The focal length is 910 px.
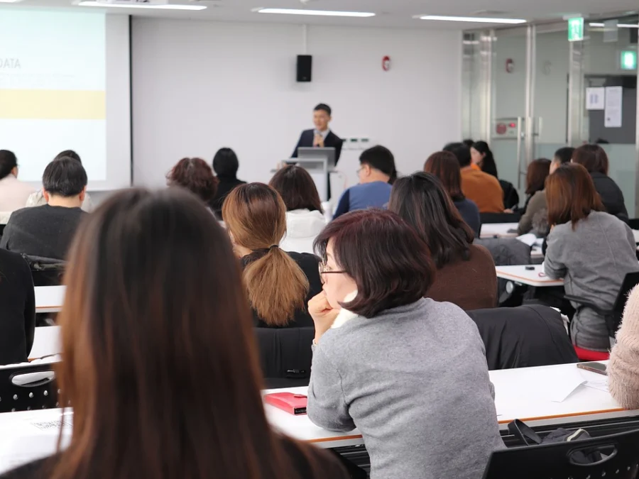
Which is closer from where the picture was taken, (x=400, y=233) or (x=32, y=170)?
(x=400, y=233)

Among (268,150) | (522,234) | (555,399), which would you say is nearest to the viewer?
(555,399)

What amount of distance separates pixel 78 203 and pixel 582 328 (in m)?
2.79

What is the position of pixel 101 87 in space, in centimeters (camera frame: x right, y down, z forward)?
(-251, -175, 1036)

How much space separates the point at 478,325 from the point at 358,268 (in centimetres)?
100

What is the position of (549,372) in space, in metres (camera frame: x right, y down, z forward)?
(0.78, 0.45, 3.11)

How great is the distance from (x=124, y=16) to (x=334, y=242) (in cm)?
866

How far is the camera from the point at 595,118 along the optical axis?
10846 millimetres

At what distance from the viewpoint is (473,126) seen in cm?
1270

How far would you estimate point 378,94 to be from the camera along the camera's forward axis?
1229 centimetres

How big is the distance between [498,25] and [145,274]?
1175 centimetres

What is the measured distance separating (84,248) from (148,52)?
10.4m

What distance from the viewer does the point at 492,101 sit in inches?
488

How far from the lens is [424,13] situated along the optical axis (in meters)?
10.8

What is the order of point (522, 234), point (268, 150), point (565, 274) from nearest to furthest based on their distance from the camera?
point (565, 274), point (522, 234), point (268, 150)

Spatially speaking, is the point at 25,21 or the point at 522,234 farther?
the point at 25,21

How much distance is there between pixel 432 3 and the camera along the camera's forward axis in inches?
384

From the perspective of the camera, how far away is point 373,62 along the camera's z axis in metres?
12.2

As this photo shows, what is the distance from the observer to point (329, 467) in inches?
42.4

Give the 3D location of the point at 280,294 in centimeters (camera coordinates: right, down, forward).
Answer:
(-14, 20, 324)

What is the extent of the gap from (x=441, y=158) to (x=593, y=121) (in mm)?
4984

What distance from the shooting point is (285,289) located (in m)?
3.26

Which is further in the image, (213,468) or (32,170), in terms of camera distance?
(32,170)
